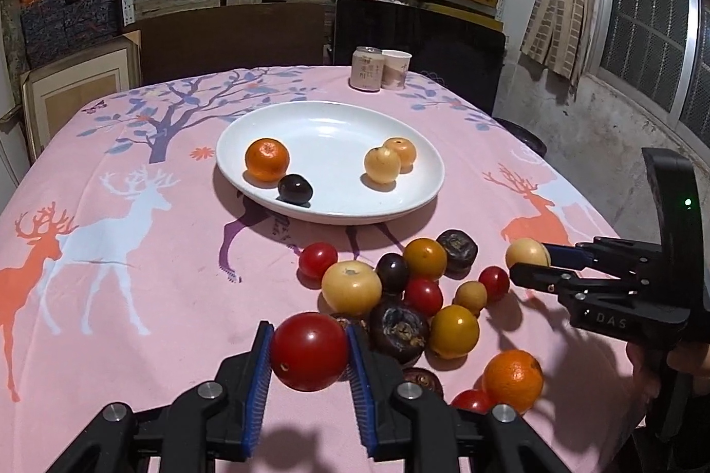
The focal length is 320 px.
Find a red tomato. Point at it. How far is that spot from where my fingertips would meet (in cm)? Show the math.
Where the fingertips would meet: pixel (307, 336), depth ≈ 13.1 cm
Red tomato: pixel (311, 352), depth ≈ 10.1 cm
Ahead = object depth - fingertip depth = 10.1 - 13.1 = -3.0 cm
Right of the fingertips ≈ 0.1 cm
Down from the fingertips ≈ -0.2 cm
Straight-line distance = √(ahead² + right² + down²) = √((-3.0)² + 0.1² + (-0.2)²) = 3.0 cm
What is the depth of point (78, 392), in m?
0.161
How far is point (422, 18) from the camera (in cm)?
110.6
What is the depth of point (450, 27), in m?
1.146
